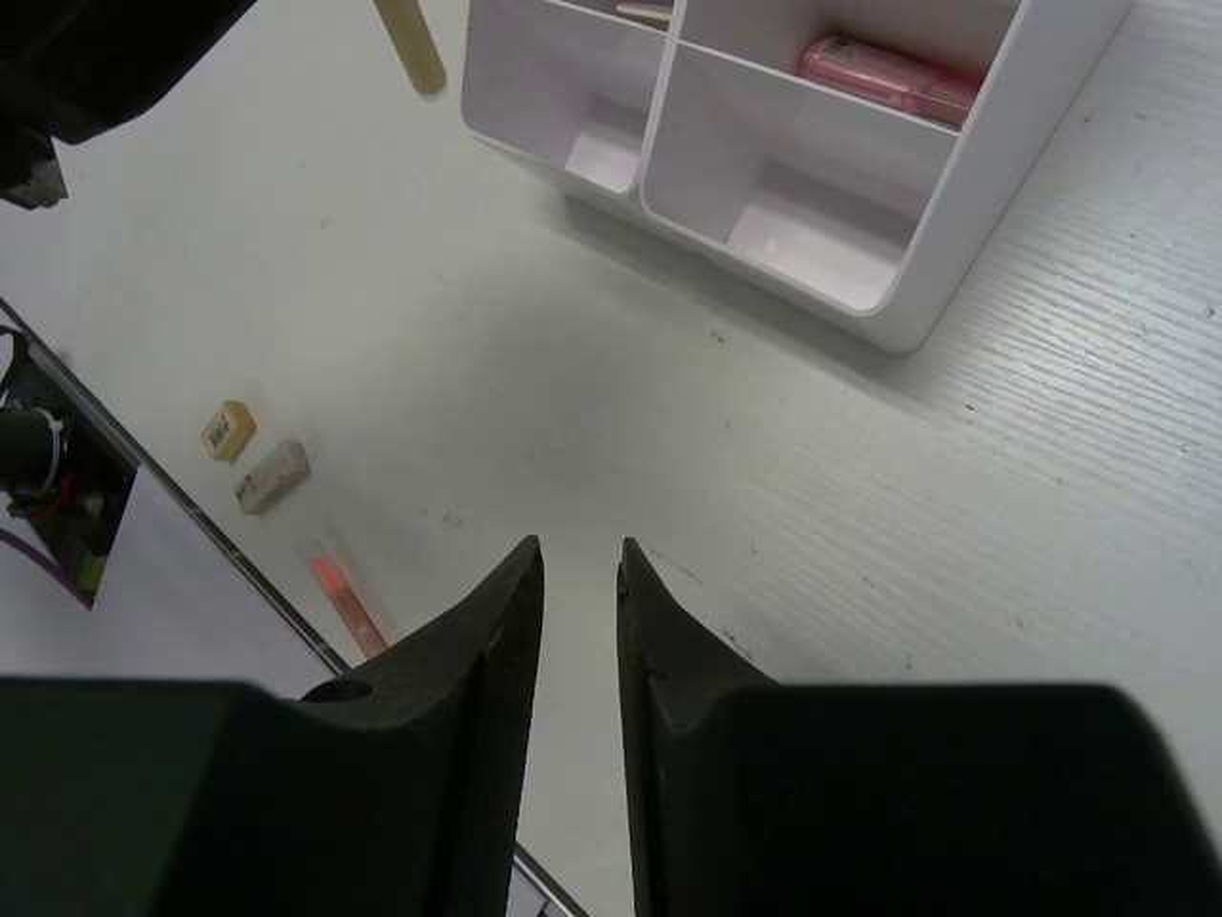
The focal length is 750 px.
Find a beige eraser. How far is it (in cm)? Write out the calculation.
Position in the image: (231, 425)
Edge pixels: (210, 455), (247, 406)
Size in the image = sqrt((247 - 210)^2 + (455 - 406)^2) = 61 px
Real size ≈ 3.9 cm
Distance from the camera = focal length * real size / size in the image = 750 * 3.9 / 61 = 48.0 cm
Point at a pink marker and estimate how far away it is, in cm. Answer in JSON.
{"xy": [854, 67], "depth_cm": 26.5}
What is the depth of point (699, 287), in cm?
31.8
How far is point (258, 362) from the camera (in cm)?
46.3
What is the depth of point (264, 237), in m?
0.468
